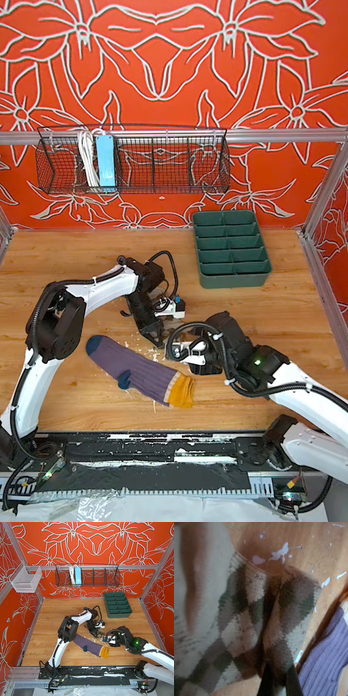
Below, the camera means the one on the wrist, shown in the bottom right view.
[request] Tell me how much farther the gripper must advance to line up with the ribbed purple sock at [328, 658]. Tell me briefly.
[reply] The axial distance from the jaws to the ribbed purple sock at [328, 658] is 3.6 cm.
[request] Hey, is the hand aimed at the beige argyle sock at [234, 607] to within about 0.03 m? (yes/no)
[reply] No.
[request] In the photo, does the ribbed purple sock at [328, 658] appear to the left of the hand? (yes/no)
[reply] No.
